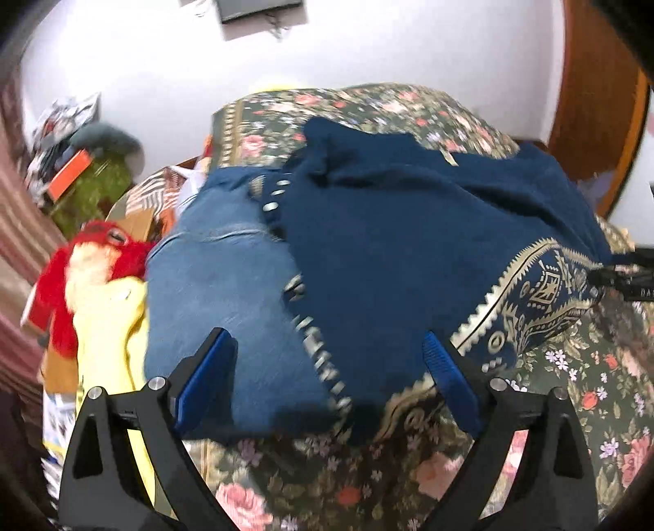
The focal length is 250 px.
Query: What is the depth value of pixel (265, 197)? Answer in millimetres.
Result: 207
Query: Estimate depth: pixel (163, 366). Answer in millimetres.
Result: 95
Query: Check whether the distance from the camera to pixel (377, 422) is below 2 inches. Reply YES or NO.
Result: NO
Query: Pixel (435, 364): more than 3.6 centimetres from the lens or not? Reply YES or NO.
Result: YES
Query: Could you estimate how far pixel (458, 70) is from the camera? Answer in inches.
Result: 40.1
